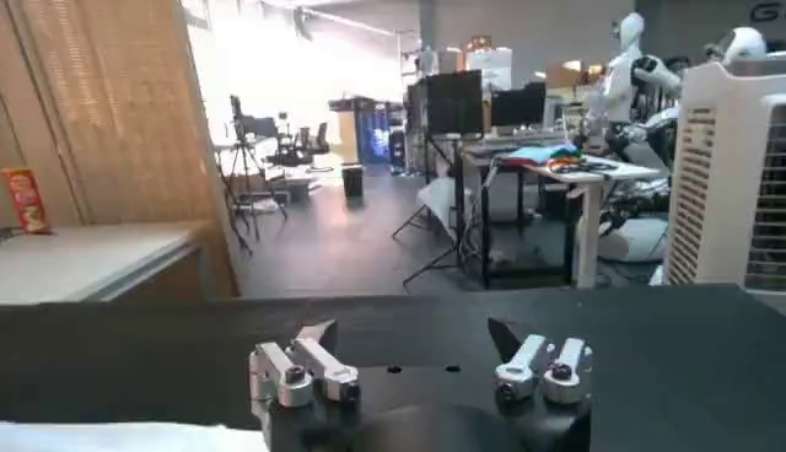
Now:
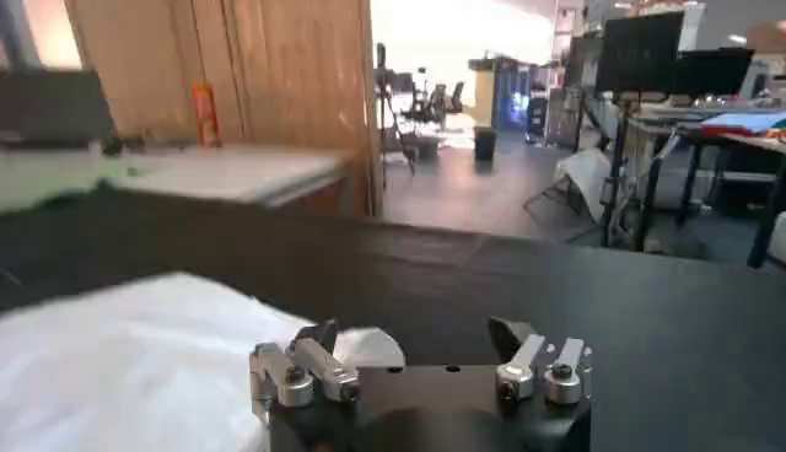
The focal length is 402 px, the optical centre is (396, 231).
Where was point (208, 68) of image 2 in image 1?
[24, 147]
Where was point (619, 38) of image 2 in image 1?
[437, 91]
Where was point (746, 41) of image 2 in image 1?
[545, 76]
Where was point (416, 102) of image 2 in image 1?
[282, 146]
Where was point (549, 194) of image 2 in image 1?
[413, 222]
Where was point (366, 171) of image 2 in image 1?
[221, 238]
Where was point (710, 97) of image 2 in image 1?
[523, 126]
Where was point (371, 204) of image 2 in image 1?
[232, 271]
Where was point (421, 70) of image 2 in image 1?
[282, 116]
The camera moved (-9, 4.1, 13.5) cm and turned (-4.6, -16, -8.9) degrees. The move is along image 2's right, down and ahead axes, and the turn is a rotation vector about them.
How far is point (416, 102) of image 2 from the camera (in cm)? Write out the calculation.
Match in image 1: (282, 146)
Lens distortion: small
Without the rotation = (282, 146) rotated by (4.6, 16, 8.9) degrees = (412, 107)
Disparity in y = 107 - 102 = 5 px, too small to triangulate
Estimated depth ≈ 629.2 cm
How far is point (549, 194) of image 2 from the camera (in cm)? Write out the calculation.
Match in image 1: (413, 222)
Lens distortion: small
Without the rotation = (413, 222) rotated by (4.6, 16, 8.9) degrees = (534, 200)
Disparity in x = 534 - 549 = -15 px
Pixels from centre = 534 - 396 = 138 px
Depth = (focal length * move right - pixels from centre * move ahead) / disparity = (402 * (-9) - 138 * 13.5) / (-15) = (-3618 - 1863) / (-15) = -5481 / (-15) = 365.4 cm
